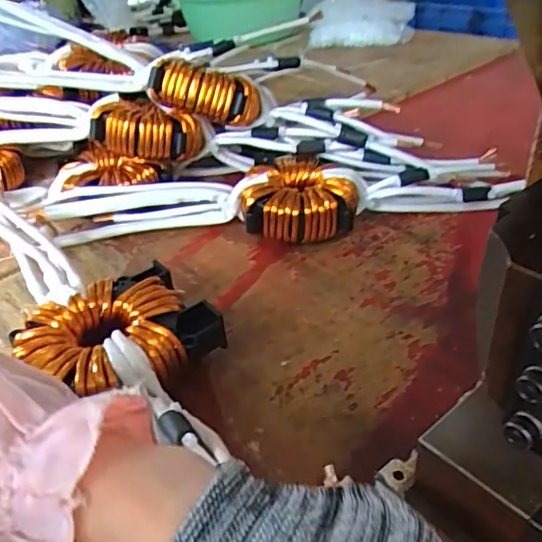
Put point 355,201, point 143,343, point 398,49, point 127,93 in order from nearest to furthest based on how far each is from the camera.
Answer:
point 143,343 → point 355,201 → point 127,93 → point 398,49

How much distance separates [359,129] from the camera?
595 millimetres

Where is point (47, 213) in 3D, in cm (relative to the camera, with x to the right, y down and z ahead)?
(-23.1, -5.9, 57.4)

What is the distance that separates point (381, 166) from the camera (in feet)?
2.026

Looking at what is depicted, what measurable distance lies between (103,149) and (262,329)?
307mm

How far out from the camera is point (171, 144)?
0.594 metres

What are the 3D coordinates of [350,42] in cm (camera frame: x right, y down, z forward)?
(16.5, -47.4, 115.3)

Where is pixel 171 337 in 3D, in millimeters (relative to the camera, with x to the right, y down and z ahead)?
(-68, 45, 380)

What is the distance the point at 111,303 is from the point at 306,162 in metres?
0.281

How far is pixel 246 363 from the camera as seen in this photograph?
42.8cm

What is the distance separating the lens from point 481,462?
222mm

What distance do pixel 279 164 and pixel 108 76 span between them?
0.218 metres

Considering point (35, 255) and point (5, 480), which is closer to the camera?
point (5, 480)

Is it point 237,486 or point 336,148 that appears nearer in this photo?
point 237,486

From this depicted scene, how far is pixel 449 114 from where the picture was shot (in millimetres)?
893

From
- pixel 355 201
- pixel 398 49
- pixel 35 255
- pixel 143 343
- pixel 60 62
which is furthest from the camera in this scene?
pixel 398 49

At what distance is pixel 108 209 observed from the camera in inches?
22.77

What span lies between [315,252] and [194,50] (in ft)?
1.051

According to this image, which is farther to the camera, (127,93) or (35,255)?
(127,93)

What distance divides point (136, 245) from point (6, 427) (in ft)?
1.236

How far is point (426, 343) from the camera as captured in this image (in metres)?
0.433

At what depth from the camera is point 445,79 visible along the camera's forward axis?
3.225 ft

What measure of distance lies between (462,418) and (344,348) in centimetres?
19.0
